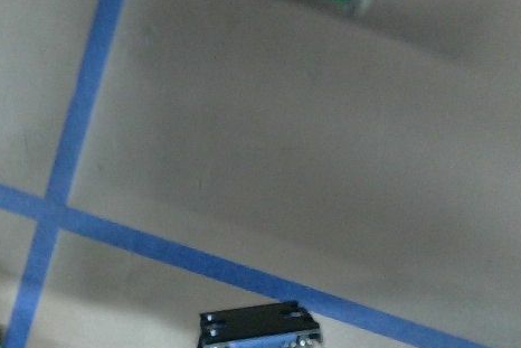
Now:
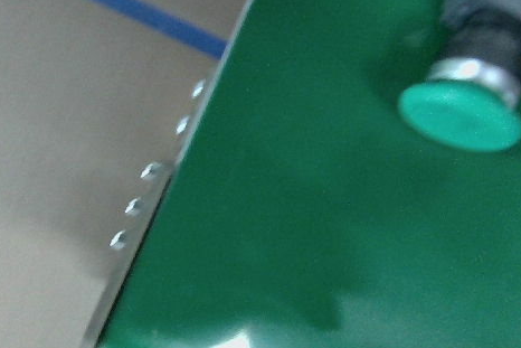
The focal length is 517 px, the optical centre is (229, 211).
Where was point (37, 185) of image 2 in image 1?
out of view
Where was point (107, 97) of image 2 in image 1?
out of view
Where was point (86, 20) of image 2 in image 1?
out of view
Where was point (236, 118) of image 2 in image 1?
out of view
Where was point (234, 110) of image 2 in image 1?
out of view
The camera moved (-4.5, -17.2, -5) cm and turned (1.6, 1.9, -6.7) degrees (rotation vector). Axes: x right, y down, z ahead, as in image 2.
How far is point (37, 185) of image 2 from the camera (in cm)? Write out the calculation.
In image 1: out of view, so can't triangulate
Depth ≈ 25.4 cm
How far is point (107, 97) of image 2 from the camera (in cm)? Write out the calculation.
In image 1: out of view, so can't triangulate
Depth ≈ 25.2 cm
